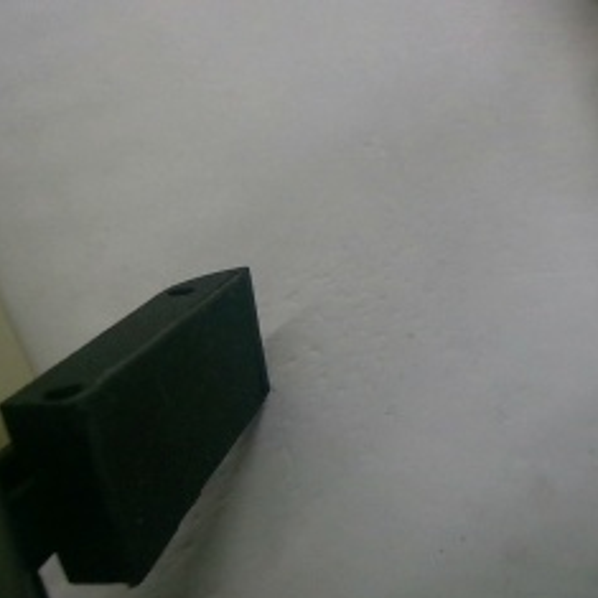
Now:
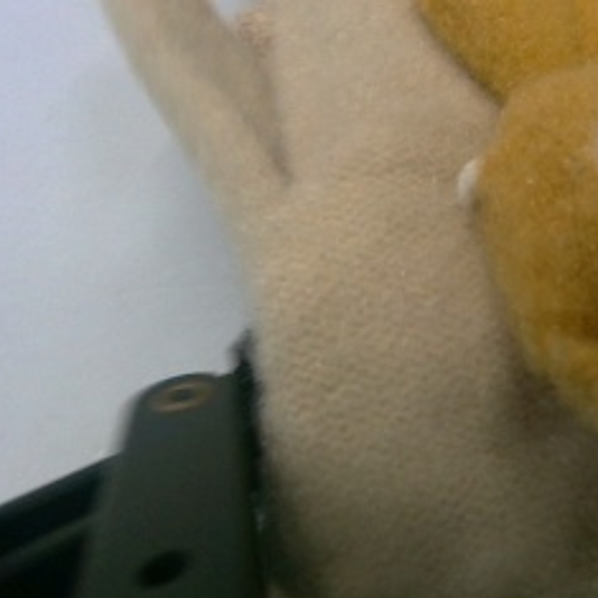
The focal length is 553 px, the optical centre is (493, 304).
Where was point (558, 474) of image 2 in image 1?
out of view
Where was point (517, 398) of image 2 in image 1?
out of view
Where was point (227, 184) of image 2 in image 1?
out of view
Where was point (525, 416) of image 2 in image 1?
out of view
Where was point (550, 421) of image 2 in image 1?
out of view
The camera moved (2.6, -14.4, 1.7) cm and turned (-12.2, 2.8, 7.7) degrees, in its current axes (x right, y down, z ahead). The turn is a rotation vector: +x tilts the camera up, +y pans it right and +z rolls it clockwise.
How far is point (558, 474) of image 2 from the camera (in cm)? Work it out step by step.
Same point in image 1: out of view, so can't triangulate
Estimated depth ≈ 7.9 cm
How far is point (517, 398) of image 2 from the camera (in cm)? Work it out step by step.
Same point in image 1: out of view, so can't triangulate
Estimated depth ≈ 7.9 cm
